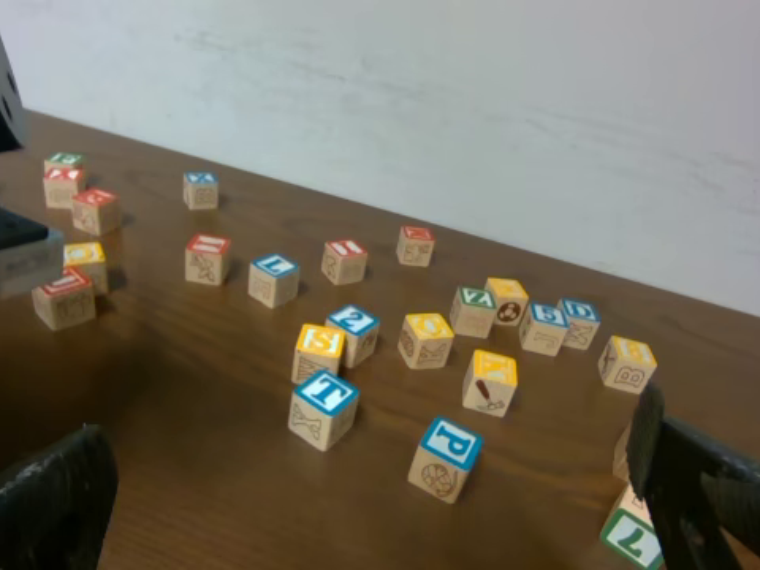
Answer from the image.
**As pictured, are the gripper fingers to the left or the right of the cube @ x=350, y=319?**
right

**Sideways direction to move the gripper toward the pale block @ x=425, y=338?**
right

